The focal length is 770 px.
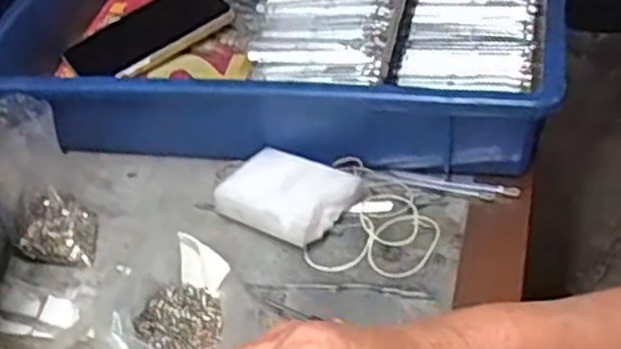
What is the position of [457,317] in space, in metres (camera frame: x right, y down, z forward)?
(0.059, 0.058, 0.308)

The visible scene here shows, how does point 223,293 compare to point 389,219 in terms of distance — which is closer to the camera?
point 223,293

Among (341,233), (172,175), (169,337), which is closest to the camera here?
(169,337)

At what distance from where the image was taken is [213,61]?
0.68 m

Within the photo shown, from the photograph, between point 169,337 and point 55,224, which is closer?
point 169,337

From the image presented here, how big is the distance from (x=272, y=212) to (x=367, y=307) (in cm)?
8.8

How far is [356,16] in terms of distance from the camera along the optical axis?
0.62 metres

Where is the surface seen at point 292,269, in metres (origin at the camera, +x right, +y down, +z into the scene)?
(-0.012, 0.062, 0.495)

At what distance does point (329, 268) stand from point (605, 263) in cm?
89.8

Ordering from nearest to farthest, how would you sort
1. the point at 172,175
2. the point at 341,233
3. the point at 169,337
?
1. the point at 169,337
2. the point at 341,233
3. the point at 172,175

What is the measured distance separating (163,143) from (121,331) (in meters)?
0.21

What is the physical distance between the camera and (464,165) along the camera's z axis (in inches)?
21.14

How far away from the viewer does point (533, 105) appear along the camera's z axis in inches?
18.61

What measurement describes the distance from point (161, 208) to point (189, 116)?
0.226ft

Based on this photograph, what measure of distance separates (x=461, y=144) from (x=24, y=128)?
29.1cm

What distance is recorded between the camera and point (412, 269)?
487 mm

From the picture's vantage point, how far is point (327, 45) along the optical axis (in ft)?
2.03

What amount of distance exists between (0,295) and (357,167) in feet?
0.85

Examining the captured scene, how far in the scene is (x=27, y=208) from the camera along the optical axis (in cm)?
52.2

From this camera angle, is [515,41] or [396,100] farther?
[515,41]

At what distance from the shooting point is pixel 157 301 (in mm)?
466

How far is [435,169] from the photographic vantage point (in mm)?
541

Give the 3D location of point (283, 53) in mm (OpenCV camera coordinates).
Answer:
(-22, -94, 623)
